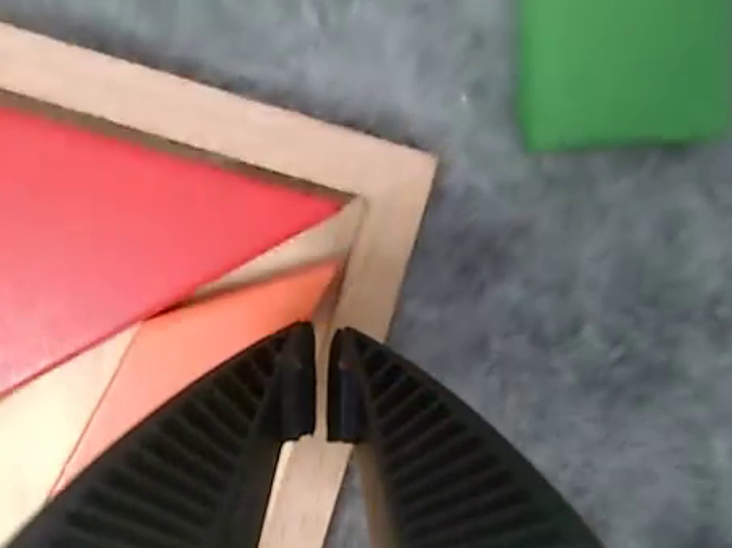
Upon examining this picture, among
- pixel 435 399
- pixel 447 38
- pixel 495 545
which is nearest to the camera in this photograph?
pixel 495 545

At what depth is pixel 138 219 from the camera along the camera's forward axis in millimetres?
125

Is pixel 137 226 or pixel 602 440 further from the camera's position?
pixel 602 440

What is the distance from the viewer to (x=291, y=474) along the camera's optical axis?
0.134m

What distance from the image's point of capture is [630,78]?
126 mm

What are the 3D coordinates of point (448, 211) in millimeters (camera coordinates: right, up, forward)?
(16, 12, 137)

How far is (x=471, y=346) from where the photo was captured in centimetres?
14.1

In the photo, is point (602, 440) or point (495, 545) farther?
point (602, 440)

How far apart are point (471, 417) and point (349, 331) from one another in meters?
0.029

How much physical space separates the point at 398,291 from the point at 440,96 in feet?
0.122

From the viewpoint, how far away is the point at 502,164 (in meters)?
0.136

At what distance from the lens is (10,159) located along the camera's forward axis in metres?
0.122

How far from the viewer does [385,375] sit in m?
0.114

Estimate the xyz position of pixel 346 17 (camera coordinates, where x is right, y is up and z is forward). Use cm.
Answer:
(-0.4, 4.7, 13.1)

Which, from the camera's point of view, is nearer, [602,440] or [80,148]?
[80,148]

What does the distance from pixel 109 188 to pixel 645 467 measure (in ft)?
0.372

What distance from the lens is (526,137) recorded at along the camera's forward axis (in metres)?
0.129

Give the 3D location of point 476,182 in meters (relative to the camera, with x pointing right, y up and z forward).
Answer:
(0.021, 0.017, 0.137)

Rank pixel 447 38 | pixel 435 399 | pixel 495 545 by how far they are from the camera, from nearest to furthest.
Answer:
pixel 495 545, pixel 435 399, pixel 447 38

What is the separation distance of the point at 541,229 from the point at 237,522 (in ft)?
0.255

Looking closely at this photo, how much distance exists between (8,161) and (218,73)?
0.038 meters

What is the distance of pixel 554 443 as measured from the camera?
0.475 ft
